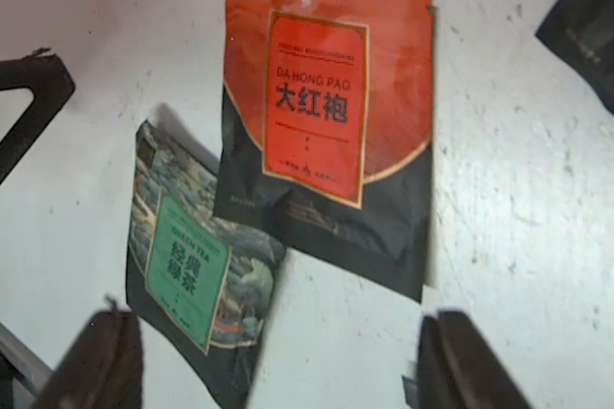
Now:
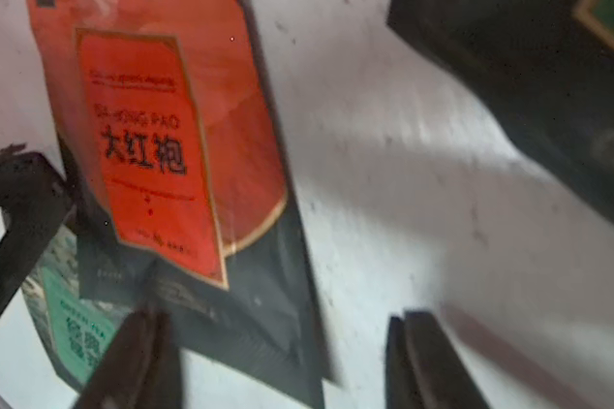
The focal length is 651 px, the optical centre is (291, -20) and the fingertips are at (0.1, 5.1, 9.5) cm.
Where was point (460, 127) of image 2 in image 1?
[570, 100]
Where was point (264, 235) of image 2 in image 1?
[400, 170]
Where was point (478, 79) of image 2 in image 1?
[590, 71]
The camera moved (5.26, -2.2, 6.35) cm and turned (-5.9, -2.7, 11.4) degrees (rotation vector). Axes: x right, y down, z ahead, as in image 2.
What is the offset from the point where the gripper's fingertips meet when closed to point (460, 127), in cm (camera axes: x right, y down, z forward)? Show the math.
Match in image 1: (570, 100)
Lens distortion: small
Without the rotation = (570, 100) rotated by (5.9, 2.7, -11.4) degrees = (616, -27)
Shift in x = 616 − 460 = 156 px
Pixels from centre = 616 − 291 = 325 px
Depth = (focal length × move right − pixels from centre × move ahead) ÷ shift = (651 × 5.26 − 325 × 6.35) ÷ 156 = (3424.26 − 2063.75) ÷ 156 = 1360.51 ÷ 156 = 8.7 cm
Right of the camera ≈ 2.3 cm
Down from the camera ≈ 1.8 cm
Offset = (right, down, depth) − fingertips = (2.3, 1.8, 8.7) − (0.1, 5.1, 9.5) = (2.2, -3.3, -0.8) cm
Between the fingers? no
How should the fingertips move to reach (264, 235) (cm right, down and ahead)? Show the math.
Match in image 1: (400, 170)
Lens distortion: small
Without the rotation = (400, 170) rotated by (5.9, 2.7, -11.4) degrees = (457, 73)
Shift in x = 457 − 264 = 193 px
Pixels from centre = 457 − 291 = 166 px
Depth = (focal length × move right − pixels from centre × move ahead) ÷ shift = (651 × 5.26 − 166 × 6.35) ÷ 193 = (3424.26 − 1054.1) ÷ 193 = 2370.16 ÷ 193 = 12.3 cm
Right of the camera ≈ -0.5 cm
Down from the camera ≈ 4.5 cm
Offset = (right, down, depth) − fingertips = (-0.5, 4.5, 12.3) − (0.1, 5.1, 9.5) = (-0.6, -0.6, 2.8) cm
Between the fingers? no
